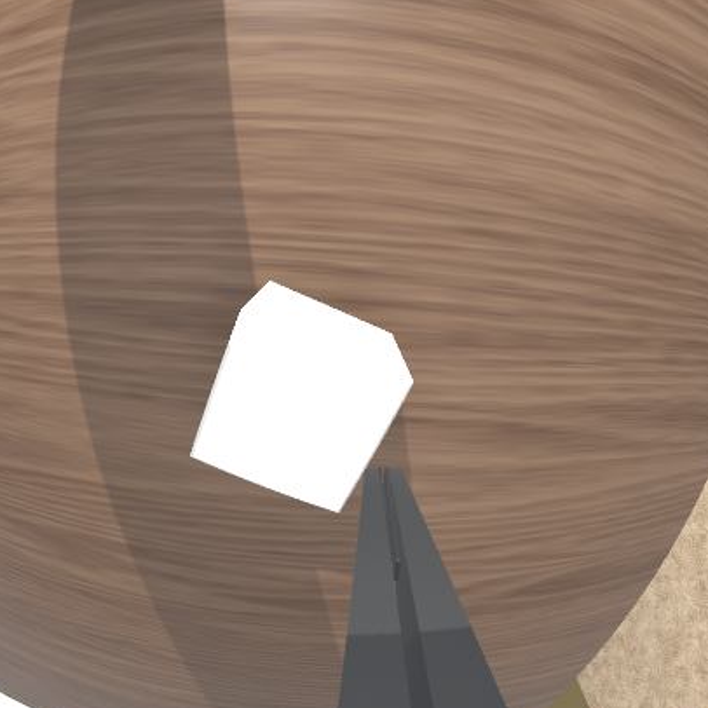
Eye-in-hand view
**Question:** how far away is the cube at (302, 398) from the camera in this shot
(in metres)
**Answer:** ~0.116 m

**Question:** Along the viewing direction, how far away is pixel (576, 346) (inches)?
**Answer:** ~6.7 in

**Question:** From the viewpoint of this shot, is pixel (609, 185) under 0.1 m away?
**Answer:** No

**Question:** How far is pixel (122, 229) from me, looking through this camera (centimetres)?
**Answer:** ~14.6 cm

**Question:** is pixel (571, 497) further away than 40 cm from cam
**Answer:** No

